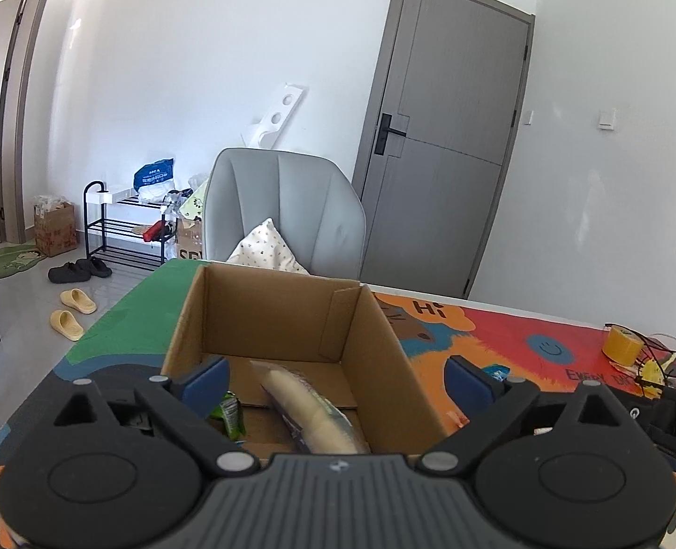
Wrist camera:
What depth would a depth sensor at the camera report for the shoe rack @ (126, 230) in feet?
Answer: Approx. 6.2 ft
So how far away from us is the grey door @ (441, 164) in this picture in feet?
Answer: Approx. 5.9 ft
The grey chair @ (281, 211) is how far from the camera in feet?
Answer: Approx. 3.0 ft
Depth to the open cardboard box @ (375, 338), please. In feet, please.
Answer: Approx. 0.9 ft
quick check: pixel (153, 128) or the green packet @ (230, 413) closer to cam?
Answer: The green packet @ (230, 413)
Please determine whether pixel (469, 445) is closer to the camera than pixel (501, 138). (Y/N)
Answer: Y
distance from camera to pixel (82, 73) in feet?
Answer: Approx. 5.1 ft
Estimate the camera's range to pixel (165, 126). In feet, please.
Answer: Approx. 5.7 ft
